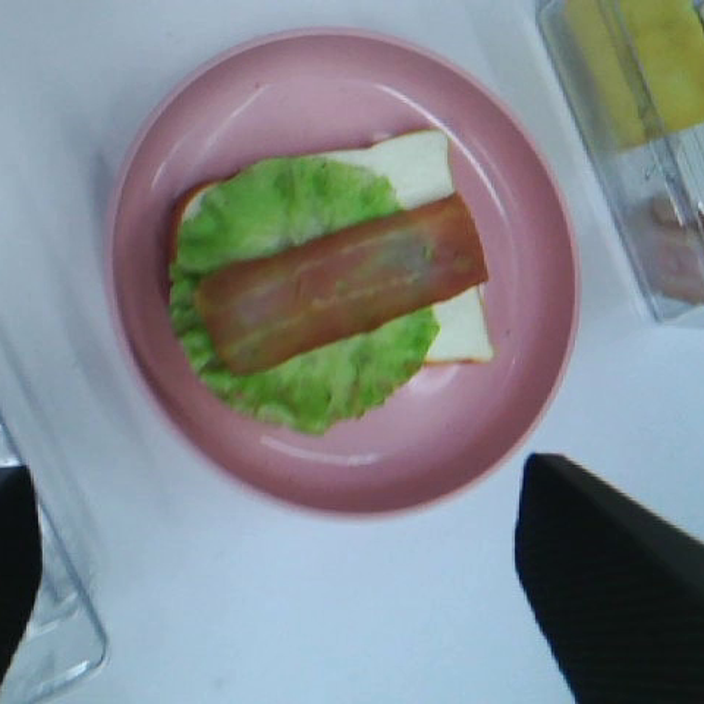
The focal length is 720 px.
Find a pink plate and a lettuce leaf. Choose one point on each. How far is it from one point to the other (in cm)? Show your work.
Pink plate: at (304, 91), depth ~ 32.0 cm
Lettuce leaf: at (285, 201), depth ~ 29.7 cm
Difference in the image plane ~ 5.3 cm
Depth difference = 32.0 - 29.7 = 2.3 cm
Total distance = sqrt(difference in the image plane**2 + depth difference**2) = sqrt(5.3**2 + 2.3**2) = 5.8 cm
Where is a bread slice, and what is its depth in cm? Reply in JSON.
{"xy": [412, 160], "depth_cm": 31.6}
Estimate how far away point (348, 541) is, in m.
0.33
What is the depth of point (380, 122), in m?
0.33
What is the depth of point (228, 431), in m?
0.30
